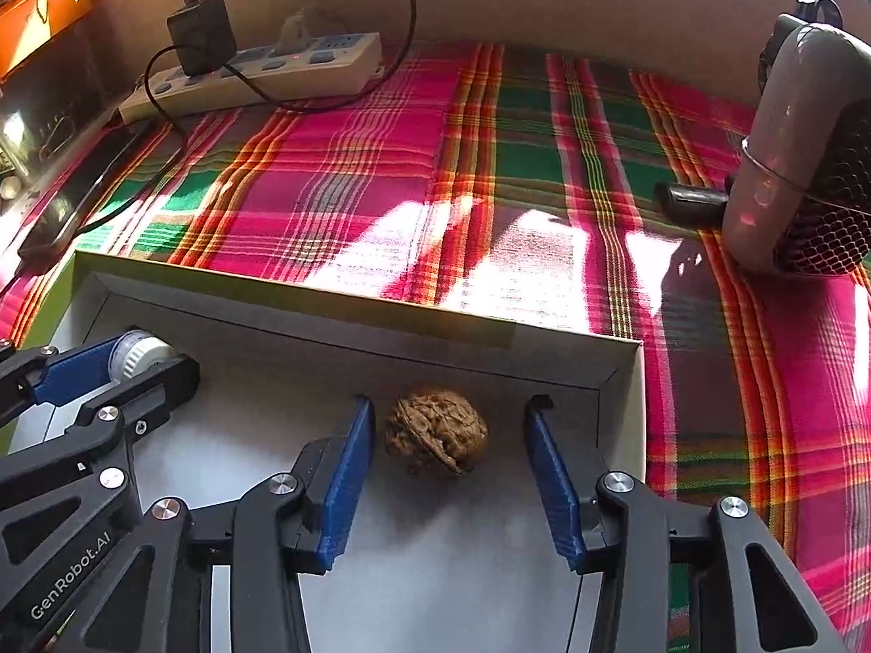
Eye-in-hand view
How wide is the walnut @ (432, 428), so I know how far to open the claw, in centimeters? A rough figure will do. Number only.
3

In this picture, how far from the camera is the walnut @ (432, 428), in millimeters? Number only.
105

